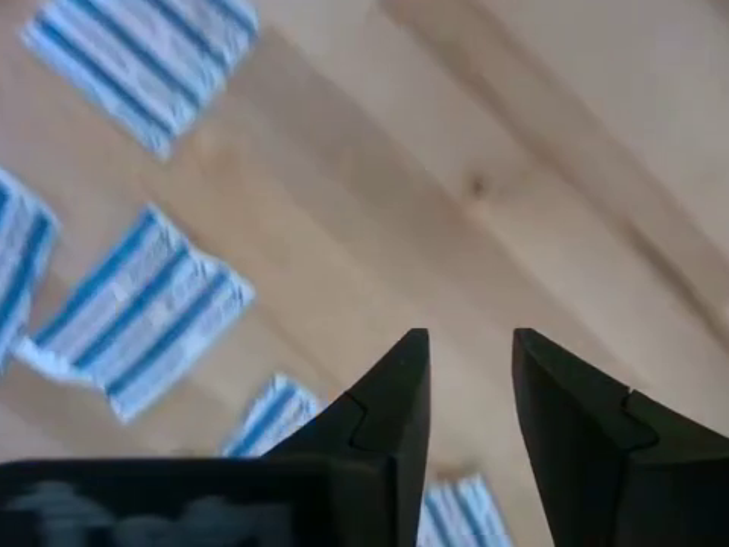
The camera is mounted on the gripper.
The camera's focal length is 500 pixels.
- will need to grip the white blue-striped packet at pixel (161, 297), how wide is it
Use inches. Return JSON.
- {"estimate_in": 2.2}
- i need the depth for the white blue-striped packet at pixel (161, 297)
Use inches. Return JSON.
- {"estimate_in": 8.0}
